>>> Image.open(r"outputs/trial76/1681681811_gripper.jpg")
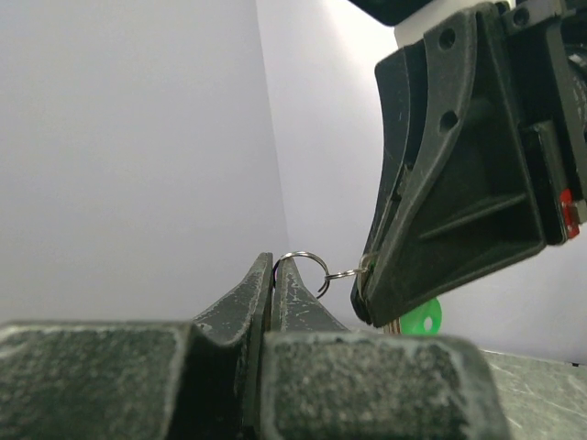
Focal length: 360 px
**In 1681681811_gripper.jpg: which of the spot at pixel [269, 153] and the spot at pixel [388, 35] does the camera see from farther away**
The spot at pixel [269, 153].

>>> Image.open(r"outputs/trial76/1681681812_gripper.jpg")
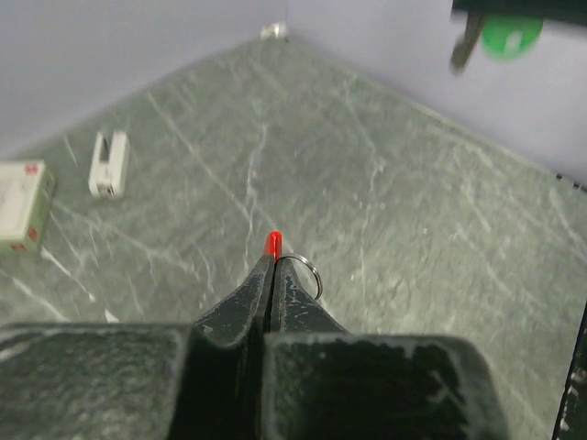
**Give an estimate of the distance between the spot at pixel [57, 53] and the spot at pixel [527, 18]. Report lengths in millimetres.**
556 mm.

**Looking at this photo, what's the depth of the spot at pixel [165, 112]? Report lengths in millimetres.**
576 mm.

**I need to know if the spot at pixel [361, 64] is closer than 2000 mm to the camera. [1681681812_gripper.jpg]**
Yes.

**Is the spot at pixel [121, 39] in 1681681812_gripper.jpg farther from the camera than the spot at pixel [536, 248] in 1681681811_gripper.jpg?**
Yes.

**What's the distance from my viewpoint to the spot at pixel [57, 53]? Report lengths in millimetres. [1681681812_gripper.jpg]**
482 mm.

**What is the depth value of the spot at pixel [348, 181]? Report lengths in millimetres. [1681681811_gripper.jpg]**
857 mm.

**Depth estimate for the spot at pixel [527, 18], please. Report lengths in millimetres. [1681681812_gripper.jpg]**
137 mm.

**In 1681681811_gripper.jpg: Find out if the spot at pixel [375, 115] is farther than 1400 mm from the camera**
No.

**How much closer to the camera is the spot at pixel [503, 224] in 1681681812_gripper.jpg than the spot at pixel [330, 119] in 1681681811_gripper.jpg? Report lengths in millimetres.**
339 mm.

